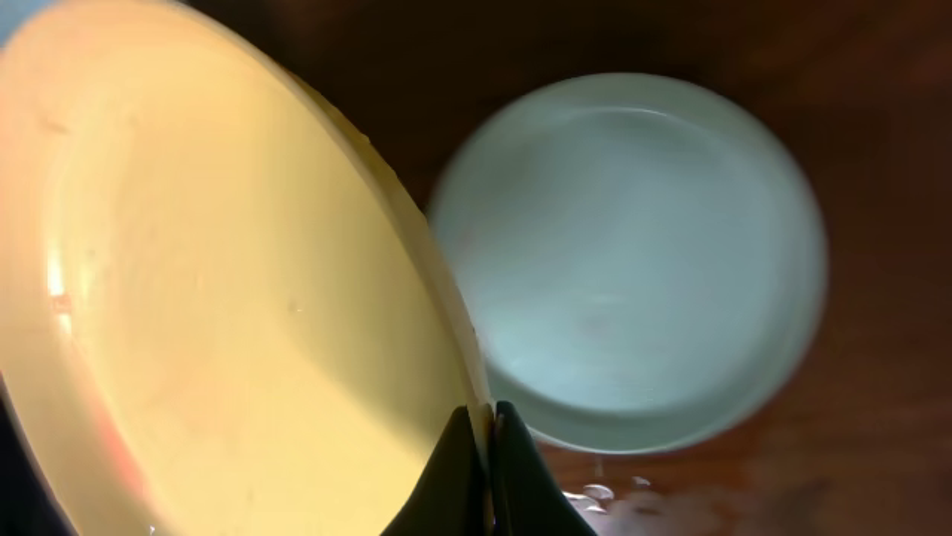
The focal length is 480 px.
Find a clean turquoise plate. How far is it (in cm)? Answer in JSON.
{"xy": [640, 261], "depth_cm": 24.6}
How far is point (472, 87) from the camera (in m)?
0.27
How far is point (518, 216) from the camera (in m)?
0.26
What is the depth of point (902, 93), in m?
0.23
